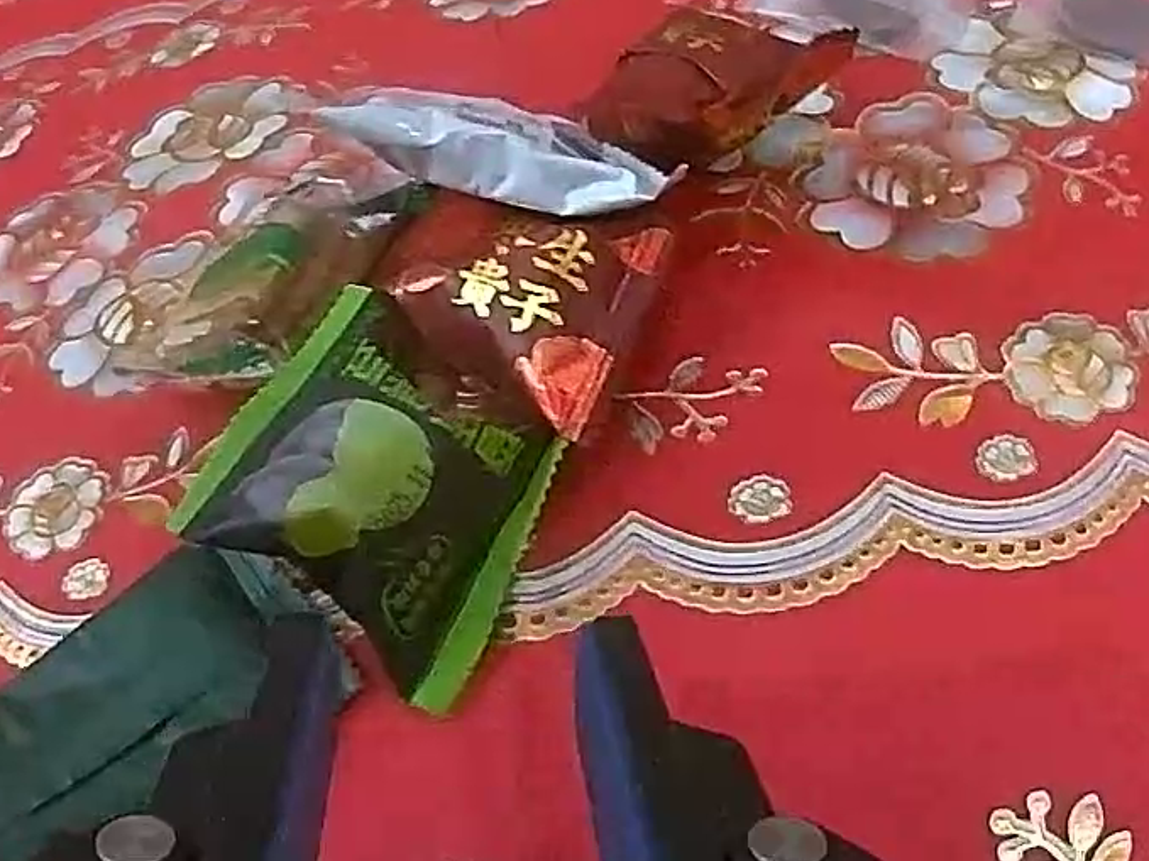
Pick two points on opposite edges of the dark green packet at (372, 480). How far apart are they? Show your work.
True span ≈ 6.0 cm
Edges: (255, 396), (512, 581)
Apparent span = √((512 − 255)² + (581 − 396)²) = 317 px
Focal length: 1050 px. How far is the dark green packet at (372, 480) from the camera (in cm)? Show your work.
Depth = focal length × true span / apparent span = 1050 × 6.0 / 317 = 19.9 cm
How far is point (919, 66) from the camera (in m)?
0.252
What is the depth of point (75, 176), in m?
0.329
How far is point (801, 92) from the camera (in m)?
0.220
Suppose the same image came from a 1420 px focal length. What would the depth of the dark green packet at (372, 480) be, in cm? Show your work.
Depth = focal length × true span / apparent span = 1420 × 6.0 / 317 = 26.9 cm
